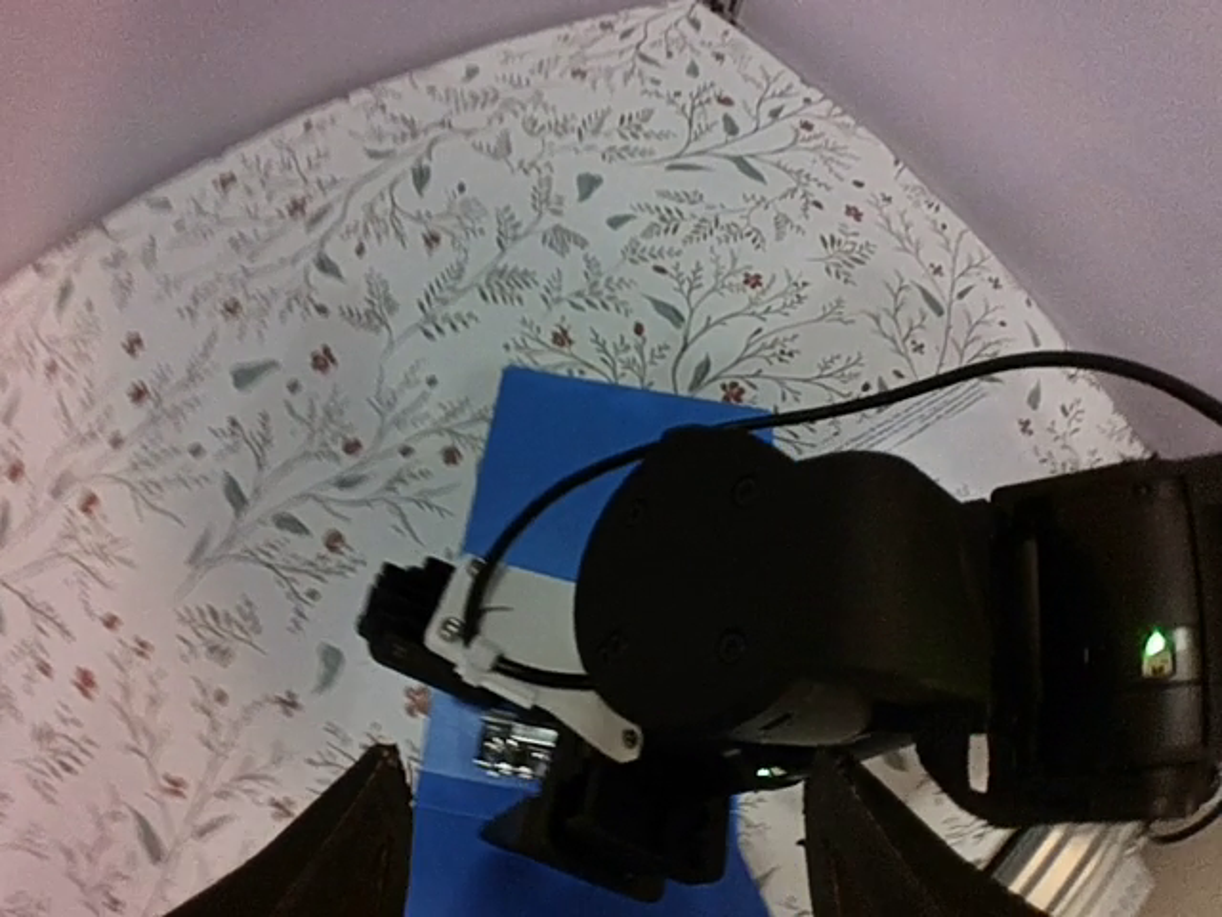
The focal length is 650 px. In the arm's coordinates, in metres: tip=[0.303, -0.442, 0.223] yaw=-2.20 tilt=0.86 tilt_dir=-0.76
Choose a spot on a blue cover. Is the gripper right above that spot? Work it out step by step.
Blue cover: at (455, 793)
Going straight down, the gripper lands at: (554, 751)
Gap right in the picture ≈ -0.039 m
Gap up in the picture ≈ -0.028 m
Picture right, in the arm's axes = (cos(yaw), sin(yaw)) = (cos(-2.20), sin(-2.20)) = (-0.589, -0.808)
Picture up, in the arm's axes = (-sin(yaw), cos(yaw)) = (0.808, -0.589)
Move = gap right × picture right + gap up × picture up = -0.039 × (-0.589, -0.808) + (-0.028) × (0.808, -0.589) = (0.000, 0.048) m
Goal = tip + move = (0.303, -0.442) + (0.000, 0.048) = (0.303, -0.394) m
Length of the move = √(0.000² + 0.048²) = 0.048 m
Lined up (within 0.02 m)? 0.048 ≥ 0.02, so no
